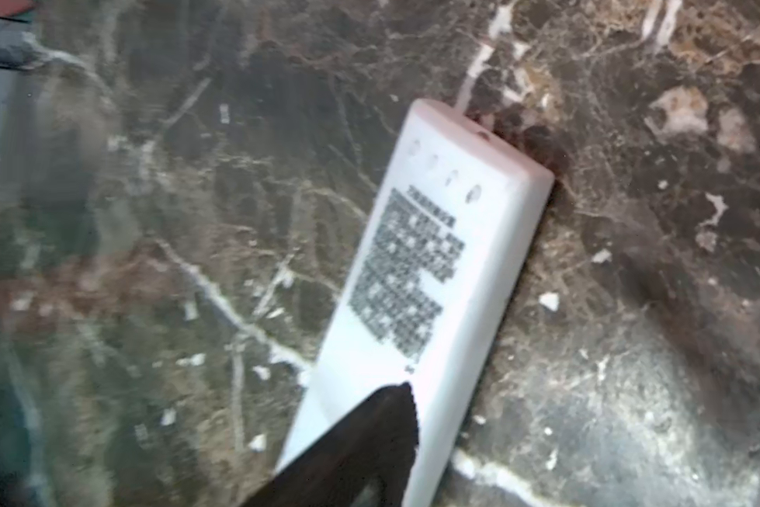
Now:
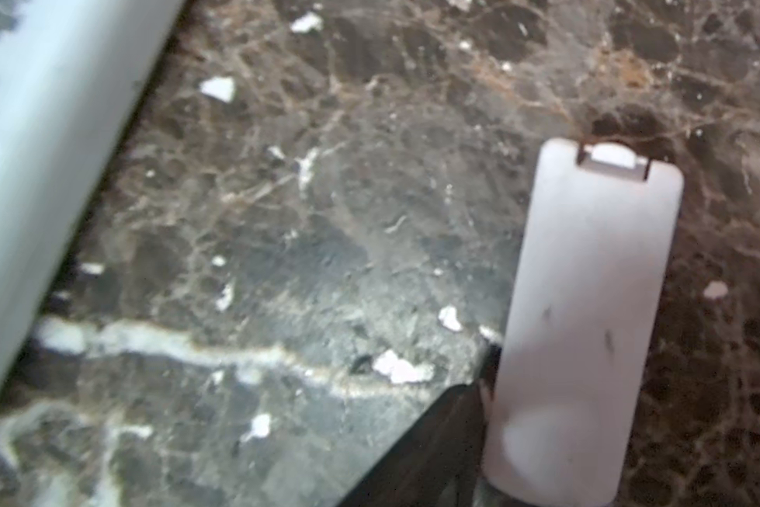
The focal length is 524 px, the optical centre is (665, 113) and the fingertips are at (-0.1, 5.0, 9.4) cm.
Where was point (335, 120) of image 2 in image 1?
[621, 334]
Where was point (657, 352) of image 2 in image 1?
out of view
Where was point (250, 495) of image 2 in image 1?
out of view
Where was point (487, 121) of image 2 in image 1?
[731, 349]
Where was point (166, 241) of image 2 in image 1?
[518, 409]
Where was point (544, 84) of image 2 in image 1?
out of view
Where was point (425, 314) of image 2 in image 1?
out of view
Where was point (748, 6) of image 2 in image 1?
out of view
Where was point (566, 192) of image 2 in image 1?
out of view
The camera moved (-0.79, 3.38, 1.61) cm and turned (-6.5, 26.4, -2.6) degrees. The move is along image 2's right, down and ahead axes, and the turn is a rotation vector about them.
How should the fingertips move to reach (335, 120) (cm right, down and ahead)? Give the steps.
Match in image 1: (621, 334)
Lens distortion: small, but non-square pixels can throw off triangulation
Depth: about 9.9 cm
Right of the camera = (x - centre x) * depth / focal length = (335 - 665) * 9.9 / 524 = -6.2 cm
Down from the camera = (y - centre y) * depth / focal length = (120 - 113) * 9.9 / 524 = 0.1 cm
Offset = (right, down, depth) - fingertips = (-6.2, 0.1, 9.9) - (-0.1, 5.0, 9.4) = (-6.1, -4.9, 0.5) cm
If I closed now, would that point be between the fingertips? no
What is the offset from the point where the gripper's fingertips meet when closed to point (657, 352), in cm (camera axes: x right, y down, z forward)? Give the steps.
Match in image 1: out of view, so can't triangulate
Depth: about 9.8 cm
Right of the camera: about -0.2 cm
Down from the camera: about 4.2 cm
Offset = (right, down, depth) - fingertips = (-0.2, 4.2, 9.8) - (-0.1, 5.0, 9.4) = (-0.1, -0.8, 0.4) cm
If I closed now, would that point be between the fingertips? maybe
